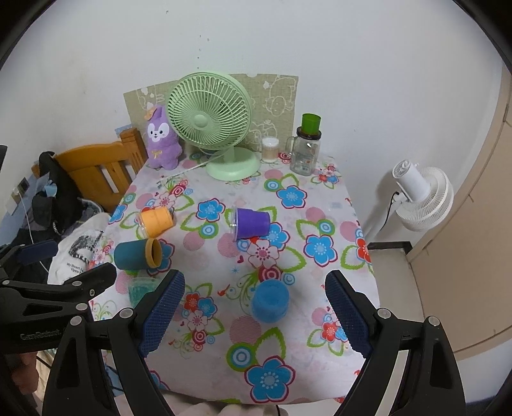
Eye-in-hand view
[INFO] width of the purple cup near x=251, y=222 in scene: 79 millimeters
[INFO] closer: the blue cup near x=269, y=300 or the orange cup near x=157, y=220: the blue cup
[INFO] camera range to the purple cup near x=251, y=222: 406 millimeters
